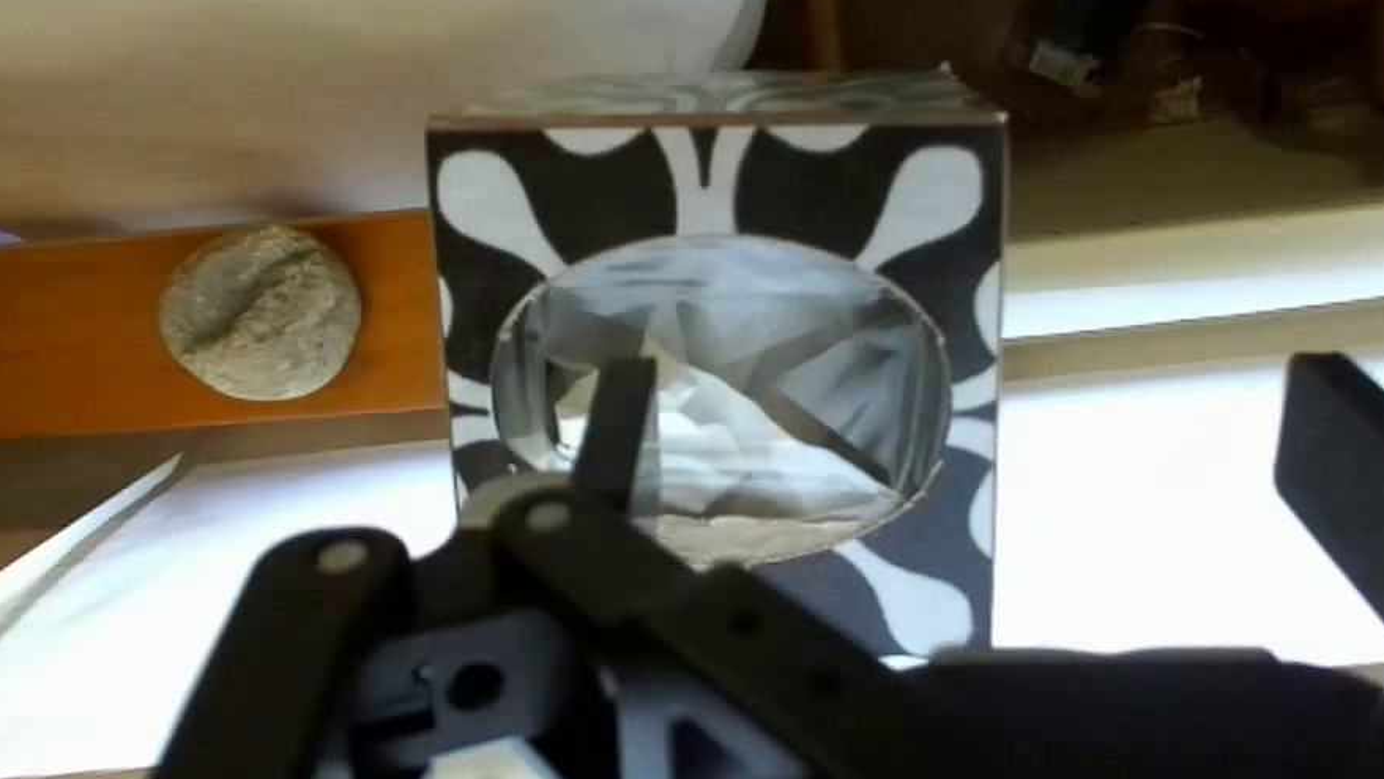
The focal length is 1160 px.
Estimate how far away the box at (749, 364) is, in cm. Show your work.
Real size ≈ 10.7 cm
Endpoints: (446, 364), (997, 364)
Size in pixels = 997 - 446 = 551 px
Depth = focal length × real size / size in pixels = 1160 × 10.7 / 551 = 22.5 cm
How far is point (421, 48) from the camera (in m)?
0.459
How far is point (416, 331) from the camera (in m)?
0.356
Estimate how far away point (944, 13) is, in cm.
122.5
